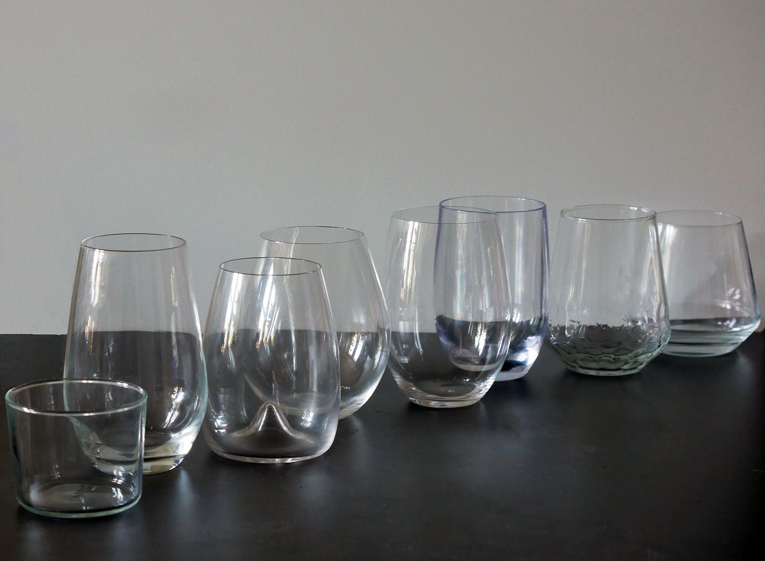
> How far away does the glass base seen at (83,512) sit from the point where this was shot?
73.5 centimetres
> How far away does the glass rim seen at (79,381) sit from the point where this was shot?
77.3 centimetres
> How far away does the clear glassware seen at (142,334) sit from the point where this was shot?
78.7 centimetres
> How far away does the short clear tumbler seen at (271,363) sit from the point where this was shot?
79.0 centimetres
> How far away does the thick glass bottom seen at (77,500) sit from the point where this was shot?
74.2 centimetres
> How far away does the surface at (191,379) sit from the point where this was shot?
79.4 centimetres
